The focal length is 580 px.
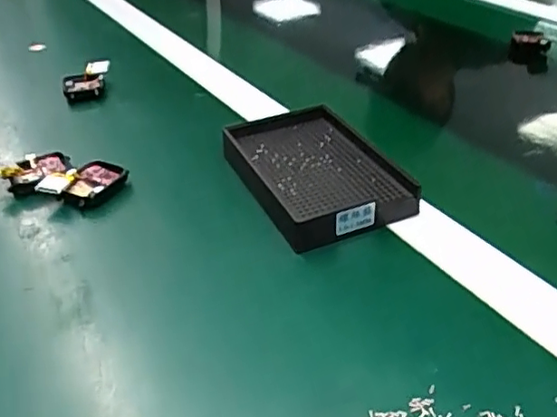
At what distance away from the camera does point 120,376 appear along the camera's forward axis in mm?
301

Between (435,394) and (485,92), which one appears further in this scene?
(485,92)

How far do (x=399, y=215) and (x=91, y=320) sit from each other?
19.9cm

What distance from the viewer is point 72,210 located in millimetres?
401

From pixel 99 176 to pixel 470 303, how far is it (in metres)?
0.266

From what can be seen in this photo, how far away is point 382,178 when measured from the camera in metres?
0.399

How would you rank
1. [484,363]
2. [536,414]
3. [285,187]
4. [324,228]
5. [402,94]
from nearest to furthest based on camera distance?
[536,414] → [484,363] → [324,228] → [285,187] → [402,94]

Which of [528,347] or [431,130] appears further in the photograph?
[431,130]

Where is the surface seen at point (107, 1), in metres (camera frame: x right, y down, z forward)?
(-0.248, -0.299, 0.839)

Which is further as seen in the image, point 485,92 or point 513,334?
point 485,92

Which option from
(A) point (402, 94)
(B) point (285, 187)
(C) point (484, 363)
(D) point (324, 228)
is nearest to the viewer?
(C) point (484, 363)

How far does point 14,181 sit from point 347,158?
0.797ft

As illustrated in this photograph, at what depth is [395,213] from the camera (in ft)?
1.228

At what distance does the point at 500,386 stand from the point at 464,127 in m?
1.303

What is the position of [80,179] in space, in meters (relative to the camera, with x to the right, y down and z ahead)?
(-0.144, -0.021, 0.419)

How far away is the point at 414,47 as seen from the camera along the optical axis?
130.8cm

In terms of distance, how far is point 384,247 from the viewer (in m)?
0.365

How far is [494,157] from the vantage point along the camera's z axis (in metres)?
1.588

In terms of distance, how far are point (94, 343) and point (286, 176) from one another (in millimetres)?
169

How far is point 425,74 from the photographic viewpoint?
4.379ft

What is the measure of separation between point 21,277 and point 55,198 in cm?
7.5

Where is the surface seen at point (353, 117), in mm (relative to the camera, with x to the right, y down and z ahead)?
(179, -217, 1385)

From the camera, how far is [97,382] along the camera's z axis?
29.8 cm
